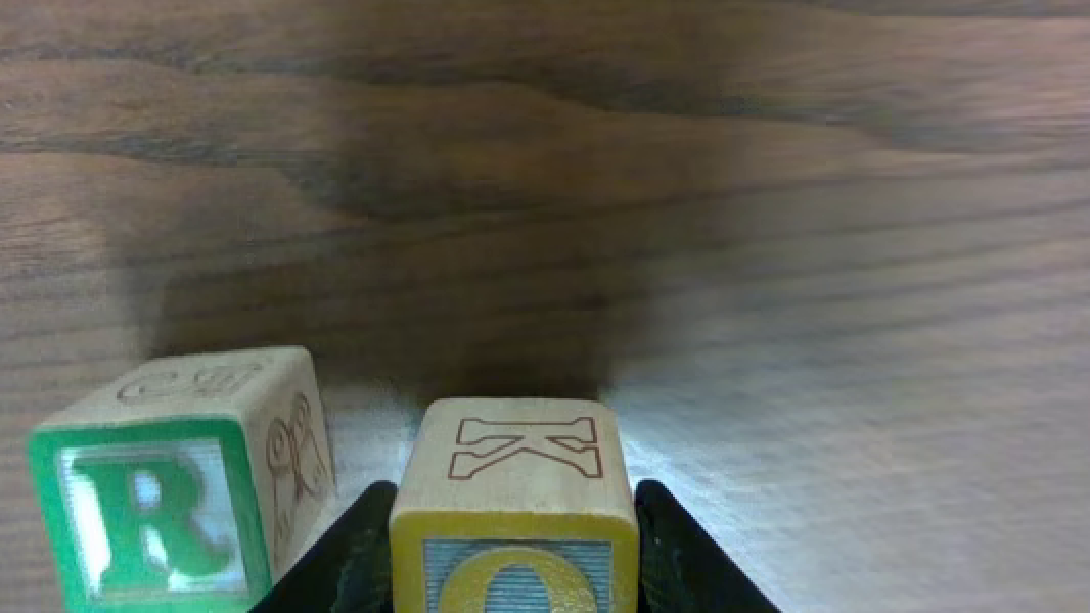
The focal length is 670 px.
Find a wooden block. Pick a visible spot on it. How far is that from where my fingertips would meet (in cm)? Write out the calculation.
Where the fingertips would meet: pixel (497, 521), depth ≈ 9.5 cm
Wooden block: pixel (514, 532), depth ≈ 7.8 cm
Forward = object depth - fingertip depth = 7.8 - 9.5 = -1.7 cm
Right of the fingertips ≈ 0.2 cm
Down from the fingertips ≈ -0.5 cm
Total distance = √(forward² + right² + down²) = √((-1.7)² + 0.2² + (-0.5)²) = 1.8 cm
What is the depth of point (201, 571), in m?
0.089
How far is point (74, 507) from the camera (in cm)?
8.8
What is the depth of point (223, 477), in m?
0.087
